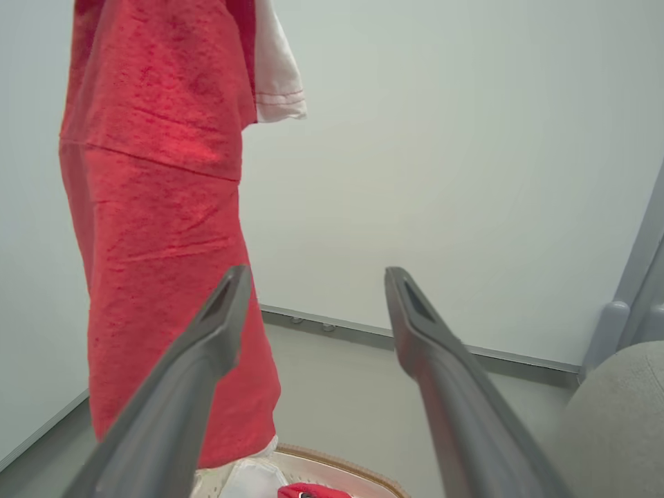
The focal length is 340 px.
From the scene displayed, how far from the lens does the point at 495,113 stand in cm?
58.5

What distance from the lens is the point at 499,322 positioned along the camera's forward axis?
0.711 metres

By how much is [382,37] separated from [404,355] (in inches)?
24.77

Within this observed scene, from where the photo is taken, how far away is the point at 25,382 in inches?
20.43

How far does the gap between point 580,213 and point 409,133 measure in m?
0.321

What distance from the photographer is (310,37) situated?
61.6 cm

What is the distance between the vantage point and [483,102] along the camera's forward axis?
585 millimetres

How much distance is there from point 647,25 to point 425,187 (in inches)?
14.55

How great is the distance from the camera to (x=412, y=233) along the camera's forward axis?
70.2 cm

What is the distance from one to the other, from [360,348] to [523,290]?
0.402 m

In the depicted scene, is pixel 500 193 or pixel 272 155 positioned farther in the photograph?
pixel 272 155

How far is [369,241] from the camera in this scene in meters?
0.737

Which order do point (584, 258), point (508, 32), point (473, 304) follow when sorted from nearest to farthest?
point (508, 32)
point (584, 258)
point (473, 304)

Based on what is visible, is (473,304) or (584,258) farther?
(473,304)

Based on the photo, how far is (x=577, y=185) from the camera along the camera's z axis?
1.926ft

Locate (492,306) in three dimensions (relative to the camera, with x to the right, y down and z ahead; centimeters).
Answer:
(32.7, 11.7, 70.4)

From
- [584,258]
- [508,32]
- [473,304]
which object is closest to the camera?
[508,32]

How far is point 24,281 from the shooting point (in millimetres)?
511

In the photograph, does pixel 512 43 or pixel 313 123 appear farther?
pixel 313 123

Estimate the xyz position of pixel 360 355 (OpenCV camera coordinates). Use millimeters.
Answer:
(74, 270, 851)

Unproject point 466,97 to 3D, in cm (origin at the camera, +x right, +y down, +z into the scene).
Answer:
(22.2, -25.0, 58.9)

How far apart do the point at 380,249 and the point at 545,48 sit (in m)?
0.419

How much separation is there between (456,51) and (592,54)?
191 millimetres
